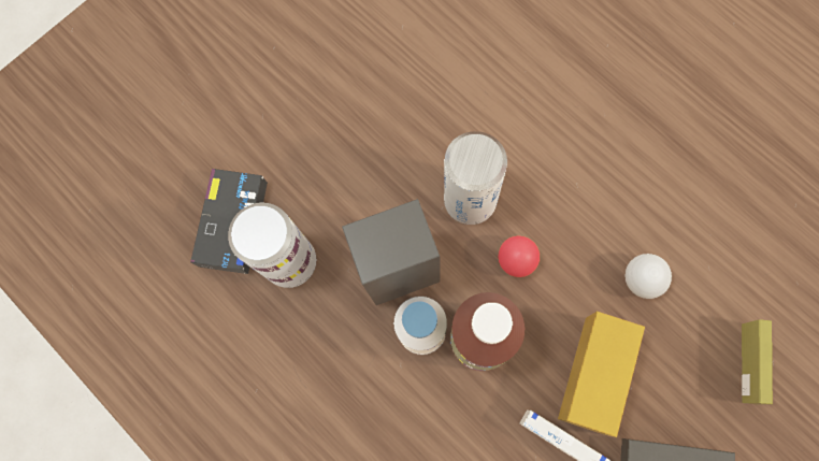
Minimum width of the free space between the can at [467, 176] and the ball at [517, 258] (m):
0.030 m
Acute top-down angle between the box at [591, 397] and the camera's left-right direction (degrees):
71°
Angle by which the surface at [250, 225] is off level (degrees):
0°
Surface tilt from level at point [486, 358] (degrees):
63°
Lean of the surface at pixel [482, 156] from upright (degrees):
90°
